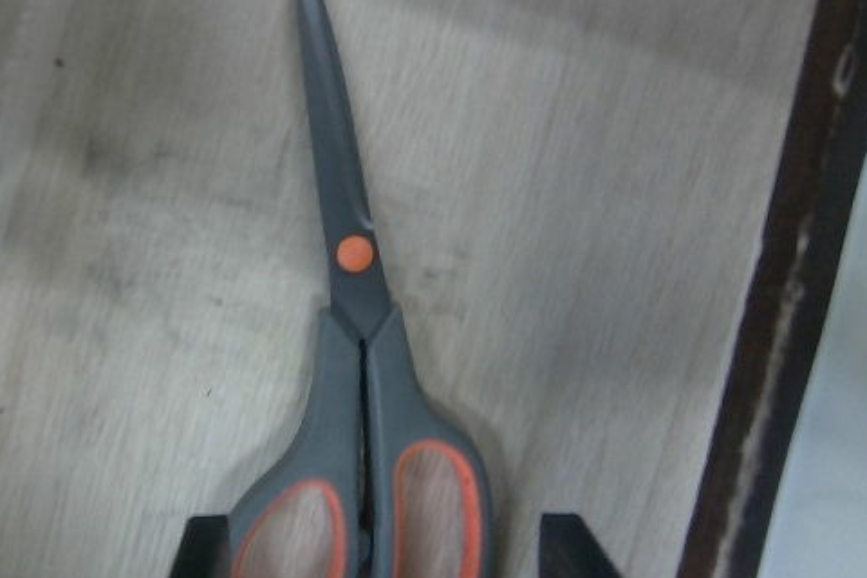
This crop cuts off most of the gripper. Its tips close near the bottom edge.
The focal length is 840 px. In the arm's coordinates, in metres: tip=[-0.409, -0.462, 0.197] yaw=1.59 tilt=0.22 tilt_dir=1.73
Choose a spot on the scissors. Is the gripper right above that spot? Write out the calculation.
Scissors: pixel (371, 418)
Going straight down, the gripper lands at: (306, 448)
Offset right in the picture ≈ 0.018 m
Offset up in the picture ≈ 0.008 m
Picture right, in the arm's axes = (cos(yaw), sin(yaw)) = (cos(1.59), sin(1.59)) = (-0.019, 1.000)
Picture up, in the arm's axes = (-sin(yaw), cos(yaw)) = (-1.000, -0.019)
Move = offset right × picture right + offset up × picture up = 0.018 × (-0.019, 1.000) + 0.008 × (-1.000, -0.019) = (-0.008, 0.018) m
Target = tip + move = (-0.409, -0.462) + (-0.008, 0.018) = (-0.417, -0.444) m
Length of the move = √((-0.008)² + 0.018²) = 0.01970 m
Lined up (within 0.02 m)? 0.01970 < 0.02, so yes
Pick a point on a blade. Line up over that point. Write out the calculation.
Blade: pixel (362, 300)
Going straight down, the gripper lands at: (306, 448)
Offset right in the picture ≈ 0.017 m
Offset up in the picture ≈ 0.041 m
Picture right, in the arm's axes = (cos(yaw), sin(yaw)) = (cos(1.59), sin(1.59)) = (-0.019, 1.000)
Picture up, in the arm's axes = (-sin(yaw), cos(yaw)) = (-1.000, -0.019)
Move = offset right × picture right + offset up × picture up = 0.017 × (-0.019, 1.000) + 0.041 × (-1.000, -0.019) = (-0.041, 0.016) m
Target = tip + move = (-0.409, -0.462) + (-0.041, 0.016) = (-0.450, -0.446) m
Length of the move = √((-0.041)² + 0.016²) = 0.044 m
Lined up before moving (within 0.02 m)? 0.044 ≥ 0.02, so no
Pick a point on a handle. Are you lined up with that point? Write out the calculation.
Handle: pixel (407, 430)
Going straight down, the gripper lands at: (306, 448)
Offset right in the picture ≈ 0.028 m
Offset up in the picture ≈ 0.004 m
Picture right, in the arm's axes = (cos(yaw), sin(yaw)) = (cos(1.59), sin(1.59)) = (-0.019, 1.000)
Picture up, in the arm's axes = (-sin(yaw), cos(yaw)) = (-1.000, -0.019)
Move = offset right × picture right + offset up × picture up = 0.028 × (-0.019, 1.000) + 0.004 × (-1.000, -0.019) = (-0.005, 0.028) m
Target = tip + move = (-0.409, -0.462) + (-0.005, 0.028) = (-0.414, -0.434) m
Length of the move = √((-0.005)² + 0.028²) = 0.028 m
Lined up (within 0.02 m)? 0.028 ≥ 0.02, so no
